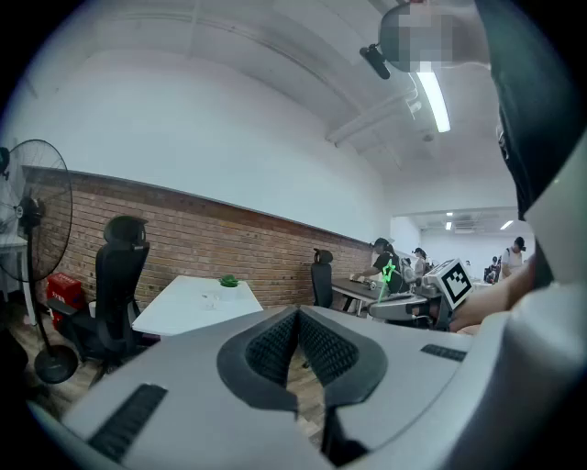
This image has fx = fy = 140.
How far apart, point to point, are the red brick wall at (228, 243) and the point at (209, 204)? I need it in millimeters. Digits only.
406

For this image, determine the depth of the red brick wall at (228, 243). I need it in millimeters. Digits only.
1225

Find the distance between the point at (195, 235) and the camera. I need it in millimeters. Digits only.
1063

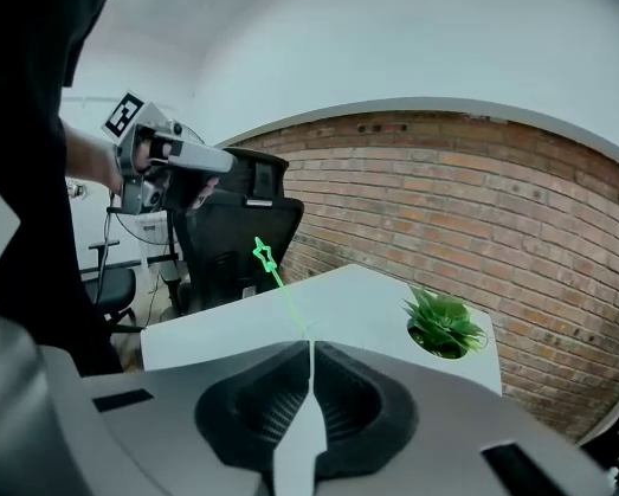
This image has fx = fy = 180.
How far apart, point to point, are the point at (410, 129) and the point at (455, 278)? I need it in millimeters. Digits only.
616

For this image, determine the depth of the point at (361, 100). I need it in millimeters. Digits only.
586

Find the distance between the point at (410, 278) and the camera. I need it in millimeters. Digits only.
682

